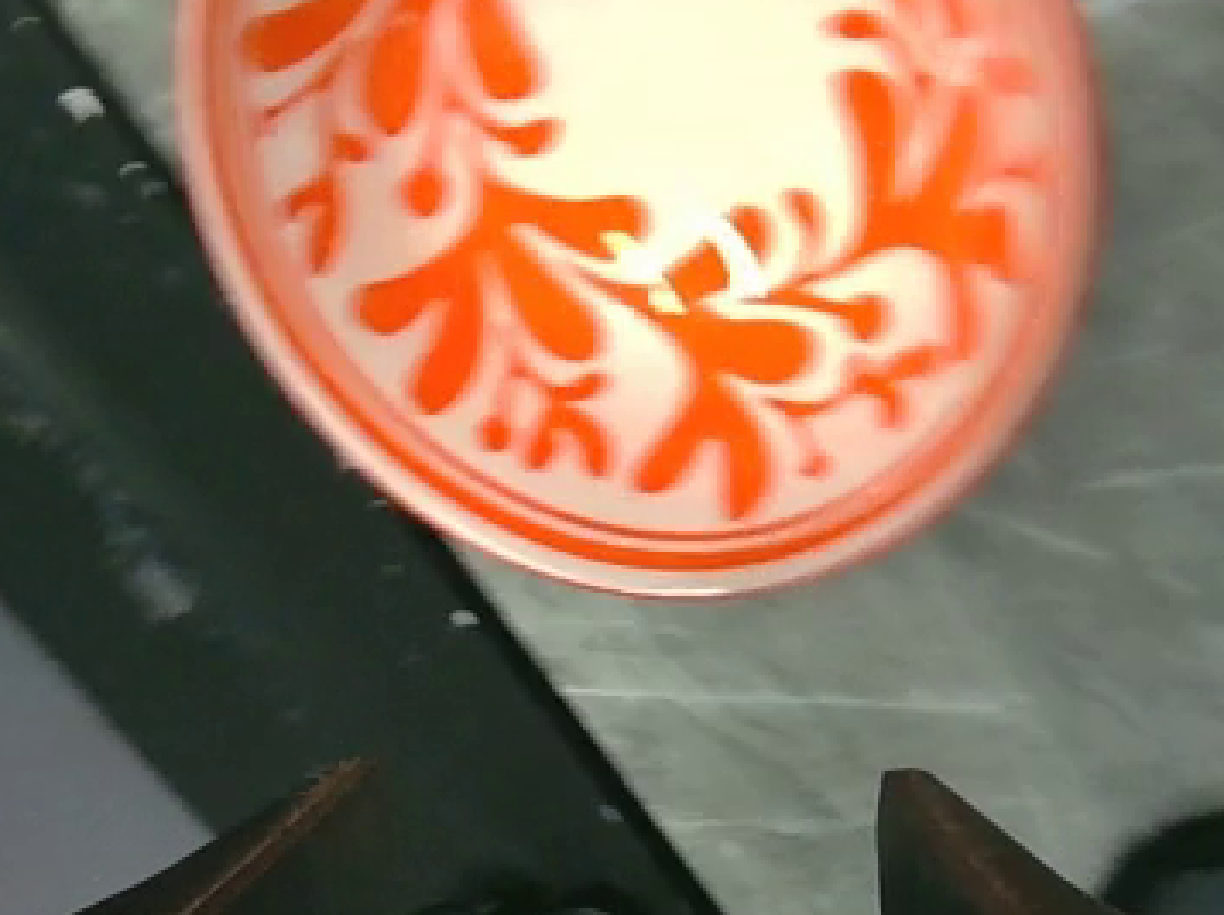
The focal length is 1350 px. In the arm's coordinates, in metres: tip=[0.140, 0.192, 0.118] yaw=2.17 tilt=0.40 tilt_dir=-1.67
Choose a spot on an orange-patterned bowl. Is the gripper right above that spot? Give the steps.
Orange-patterned bowl: at (642, 152)
Where the gripper would land: (754, 553)
Gap right in the image ≈ -0.029 m
Gap up in the image ≈ 0.042 m
Image right, in the arm's axes = (cos(yaw), sin(yaw)) = (cos(2.17), sin(2.17)) = (-0.564, 0.826)
Image up, in the arm's axes = (-sin(yaw), cos(yaw)) = (-0.826, -0.564)
Move = gap right × image right + gap up × image up = -0.029 × (-0.564, 0.826) + 0.042 × (-0.826, -0.564) = (-0.018, -0.048) m
New position = tip + move = (0.140, 0.192) + (-0.018, -0.048) = (0.122, 0.144) m
Distance to move = √((-0.018)² + (-0.048)²) = 0.051 m
Lined up (within 0.02 m)? 0.051 ≥ 0.02, so no
